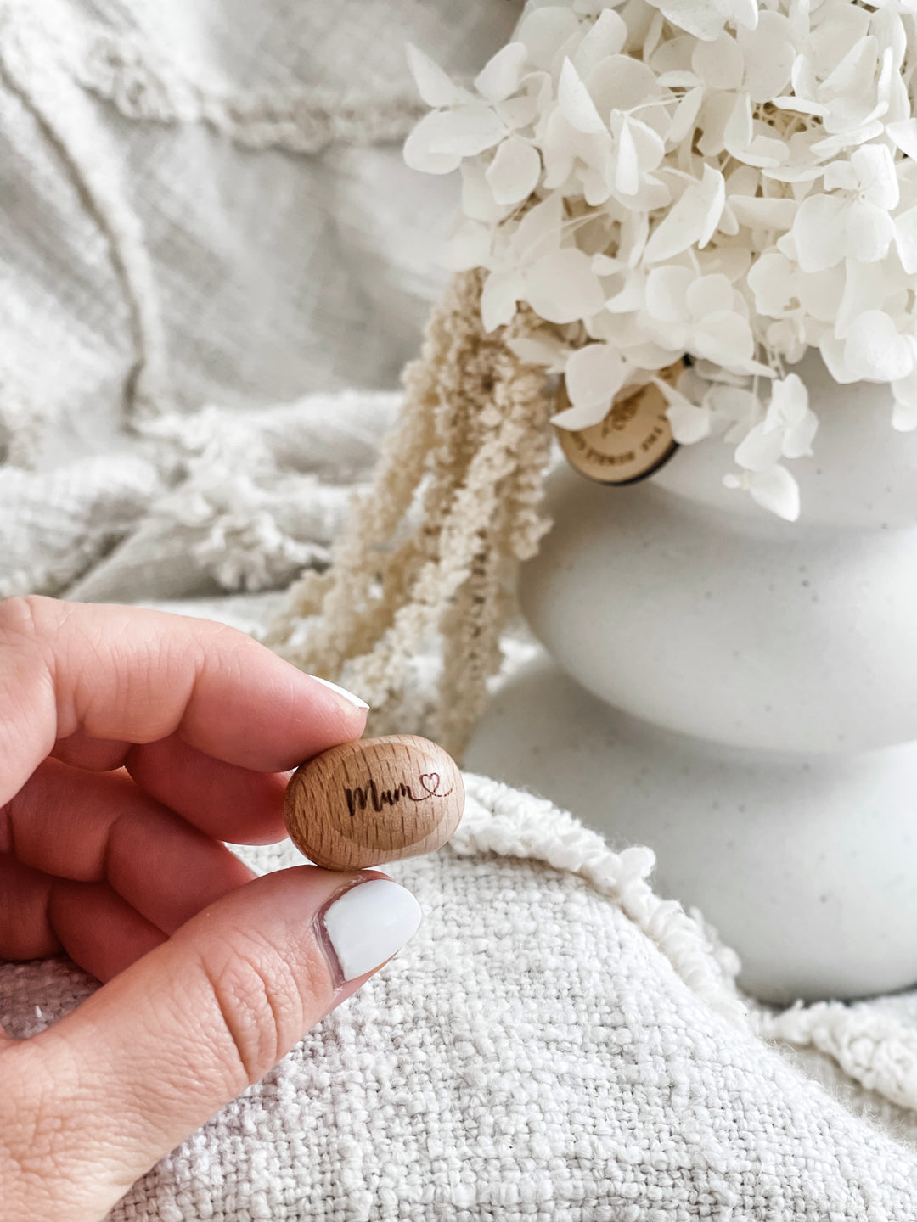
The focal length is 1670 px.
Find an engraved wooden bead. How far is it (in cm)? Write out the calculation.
Position in the image: (373, 802)
Edges: (286, 821), (461, 782)
Apparent span = √((461 - 286)² + (821 - 782)²) = 179 px
True span ≈ 2.6 cm
Distance = focal length · true span / apparent span = 1670 · 2.6 / 179 = 24.3 cm
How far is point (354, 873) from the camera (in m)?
0.251
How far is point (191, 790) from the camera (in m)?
0.274
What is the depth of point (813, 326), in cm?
27.9
